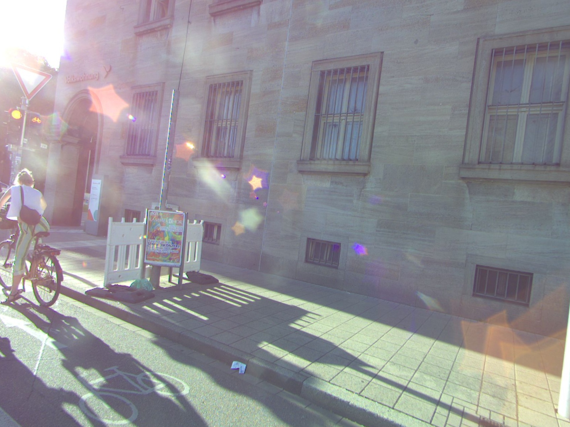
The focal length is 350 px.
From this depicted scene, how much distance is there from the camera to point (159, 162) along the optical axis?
34.8 ft

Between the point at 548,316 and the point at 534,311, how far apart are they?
0.18 meters

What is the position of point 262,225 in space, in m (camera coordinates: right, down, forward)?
(-0.56, 0.28, 8.43)

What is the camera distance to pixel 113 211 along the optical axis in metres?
11.7

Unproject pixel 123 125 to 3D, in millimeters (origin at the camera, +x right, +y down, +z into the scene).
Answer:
(-5309, -2793, 11732)

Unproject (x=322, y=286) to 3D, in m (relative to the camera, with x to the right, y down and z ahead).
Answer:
(0.78, 1.49, 7.35)

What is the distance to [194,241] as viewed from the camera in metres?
6.95

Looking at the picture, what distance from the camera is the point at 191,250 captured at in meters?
6.89

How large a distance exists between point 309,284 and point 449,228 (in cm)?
299

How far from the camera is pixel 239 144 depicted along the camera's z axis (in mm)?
8943

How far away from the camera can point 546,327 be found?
537cm

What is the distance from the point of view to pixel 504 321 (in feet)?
18.5

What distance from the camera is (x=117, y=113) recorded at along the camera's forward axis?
12.0 meters

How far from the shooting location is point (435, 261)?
20.7 ft

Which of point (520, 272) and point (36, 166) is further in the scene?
point (36, 166)

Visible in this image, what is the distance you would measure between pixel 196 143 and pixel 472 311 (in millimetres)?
7724

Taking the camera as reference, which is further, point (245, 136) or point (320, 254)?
point (245, 136)

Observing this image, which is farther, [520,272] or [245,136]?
[245,136]

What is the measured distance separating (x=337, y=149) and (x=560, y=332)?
16.3ft

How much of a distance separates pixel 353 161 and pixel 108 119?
902 centimetres

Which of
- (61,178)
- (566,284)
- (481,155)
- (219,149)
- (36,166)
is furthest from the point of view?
(36,166)

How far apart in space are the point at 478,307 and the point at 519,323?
0.62 m

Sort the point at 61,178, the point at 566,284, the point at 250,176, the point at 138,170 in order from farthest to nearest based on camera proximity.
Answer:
the point at 61,178, the point at 138,170, the point at 250,176, the point at 566,284
